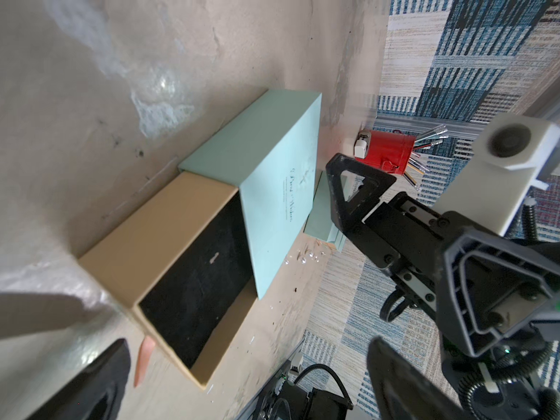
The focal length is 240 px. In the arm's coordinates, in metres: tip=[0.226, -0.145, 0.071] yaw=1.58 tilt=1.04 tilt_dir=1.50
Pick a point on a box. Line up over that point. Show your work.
Box: at (282, 169)
Going straight down, the gripper lands at: (194, 313)
Gap right in the image ≈ 0.062 m
Gap up in the image ≈ 0.045 m
Image right, in the arm's axes = (cos(yaw), sin(yaw)) = (cos(1.58), sin(1.58)) = (-0.009, 1.000)
Image up, in the arm's axes = (-sin(yaw), cos(yaw)) = (-1.000, -0.009)
Move = gap right × image right + gap up × image up = 0.062 × (-0.009, 1.000) + 0.045 × (-1.000, -0.009) = (-0.046, 0.062) m
Goal = tip + move = (0.226, -0.145) + (-0.046, 0.062) = (0.180, -0.083) m
Length of the move = √((-0.046)² + 0.062²) = 0.077 m
Lined up before moving (within 0.02 m)? 0.077 ≥ 0.02, so no
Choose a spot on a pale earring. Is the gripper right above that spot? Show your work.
Pale earring: at (213, 258)
Going straight down, the gripper lands at: (194, 313)
Gap right in the image ≈ 0.015 m
Gap up in the image ≈ 0.019 m
Image right, in the arm's axes = (cos(yaw), sin(yaw)) = (cos(1.58), sin(1.58)) = (-0.009, 1.000)
Image up, in the arm's axes = (-sin(yaw), cos(yaw)) = (-1.000, -0.009)
Move = gap right × image right + gap up × image up = 0.015 × (-0.009, 1.000) + 0.019 × (-1.000, -0.009) = (-0.019, 0.015) m
Goal = tip + move = (0.226, -0.145) + (-0.019, 0.015) = (0.207, -0.130) m
Length of the move = √((-0.019)² + 0.015²) = 0.024 m
Lined up (within 0.02 m)? 0.024 ≥ 0.02, so no
